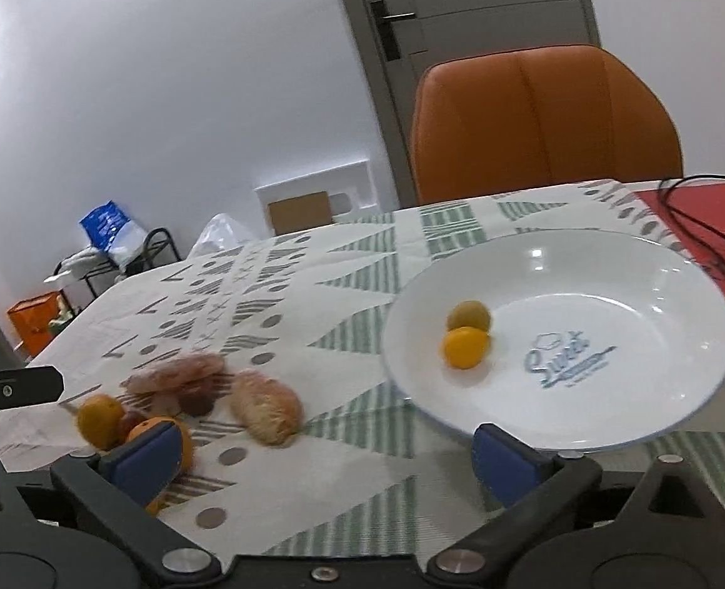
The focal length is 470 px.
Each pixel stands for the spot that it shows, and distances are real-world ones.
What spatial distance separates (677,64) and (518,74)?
650mm

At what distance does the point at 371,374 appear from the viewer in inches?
11.47

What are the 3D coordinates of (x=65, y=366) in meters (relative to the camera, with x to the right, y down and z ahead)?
(-0.315, 0.074, 0.421)

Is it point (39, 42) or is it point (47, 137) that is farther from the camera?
point (47, 137)

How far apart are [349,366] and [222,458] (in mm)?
102

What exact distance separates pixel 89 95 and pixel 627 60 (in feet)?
6.871

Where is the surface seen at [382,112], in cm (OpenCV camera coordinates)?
(7.9, -66.0, 160.9)

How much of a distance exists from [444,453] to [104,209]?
200.9 cm

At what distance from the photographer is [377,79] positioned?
5.091 feet

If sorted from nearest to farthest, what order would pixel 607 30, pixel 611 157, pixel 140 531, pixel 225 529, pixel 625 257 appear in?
1. pixel 140 531
2. pixel 225 529
3. pixel 625 257
4. pixel 611 157
5. pixel 607 30

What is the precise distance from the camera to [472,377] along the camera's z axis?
0.262 meters

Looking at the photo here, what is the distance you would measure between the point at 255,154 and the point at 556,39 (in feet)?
4.023

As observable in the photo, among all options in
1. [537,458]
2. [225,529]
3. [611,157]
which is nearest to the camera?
[537,458]

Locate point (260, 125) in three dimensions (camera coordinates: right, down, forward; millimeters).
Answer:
(-380, -653, 1681)

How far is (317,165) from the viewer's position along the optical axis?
1738mm

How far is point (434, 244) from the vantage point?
0.427 metres

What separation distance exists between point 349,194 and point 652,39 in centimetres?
122.3

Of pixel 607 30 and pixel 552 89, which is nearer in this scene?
pixel 552 89

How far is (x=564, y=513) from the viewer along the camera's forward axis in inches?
2.74

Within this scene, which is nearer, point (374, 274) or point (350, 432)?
point (350, 432)

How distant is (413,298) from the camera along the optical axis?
29.9cm

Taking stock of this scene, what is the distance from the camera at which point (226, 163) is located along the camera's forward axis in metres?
1.765

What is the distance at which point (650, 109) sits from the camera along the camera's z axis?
62.5 centimetres
